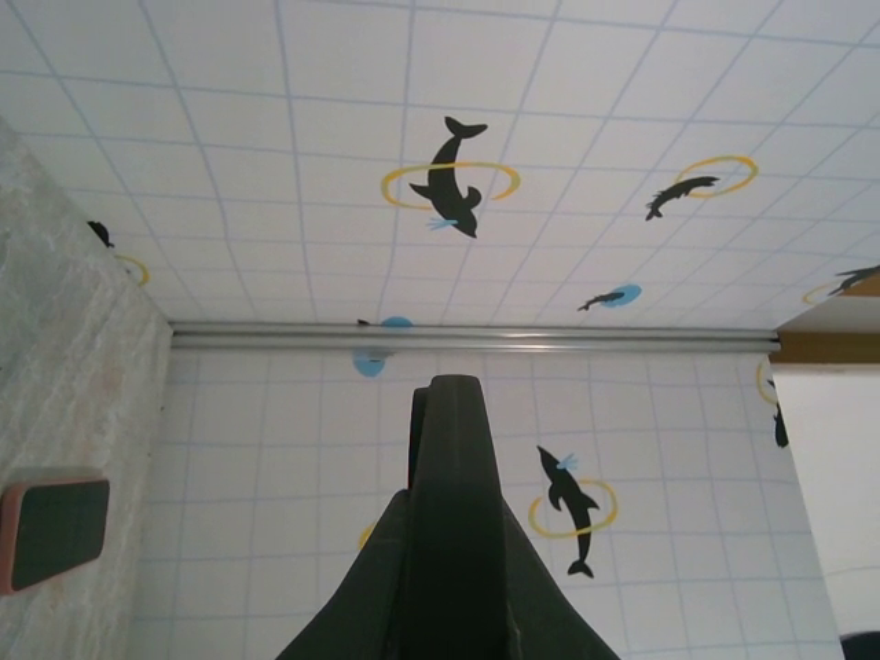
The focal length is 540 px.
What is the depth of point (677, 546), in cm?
78.0
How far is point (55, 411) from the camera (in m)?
0.44
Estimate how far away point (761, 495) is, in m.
0.83
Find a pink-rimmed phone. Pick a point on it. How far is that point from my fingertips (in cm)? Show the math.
Where the fingertips would meet: pixel (446, 518), depth ≈ 9.6 cm
Pink-rimmed phone: pixel (52, 519), depth ≈ 41.2 cm
Forward = object depth - fingertip depth = 41.2 - 9.6 = 31.6 cm
Right of the fingertips ≈ -29.9 cm
Down from the fingertips ≈ 11.1 cm
Straight-line distance = √(forward² + right² + down²) = √(31.6² + (-29.9)² + 11.1²) = 44.9 cm
